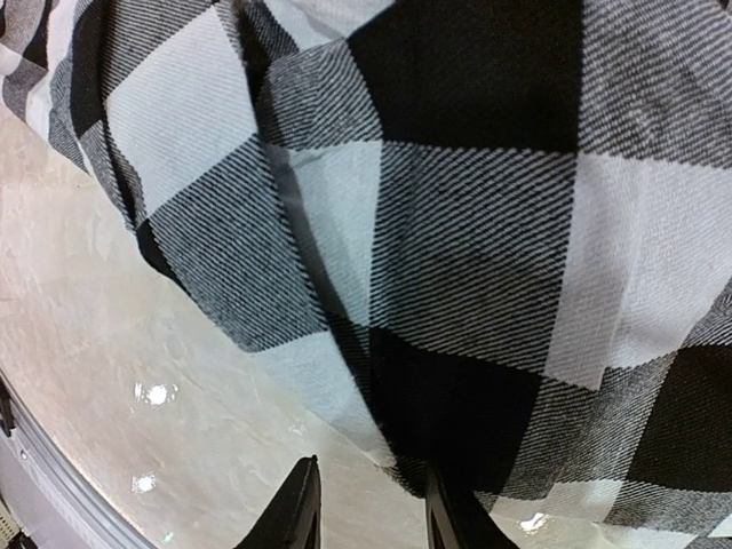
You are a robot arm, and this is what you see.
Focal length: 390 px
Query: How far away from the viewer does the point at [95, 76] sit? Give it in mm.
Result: approx. 78 mm
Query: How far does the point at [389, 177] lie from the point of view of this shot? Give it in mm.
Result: approx. 72 mm
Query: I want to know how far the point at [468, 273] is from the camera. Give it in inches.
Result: approx. 2.7 in
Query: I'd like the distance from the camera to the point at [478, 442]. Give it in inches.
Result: approx. 3.0 in
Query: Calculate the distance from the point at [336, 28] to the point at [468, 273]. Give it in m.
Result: approx. 0.056 m
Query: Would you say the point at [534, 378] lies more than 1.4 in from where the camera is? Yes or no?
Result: yes
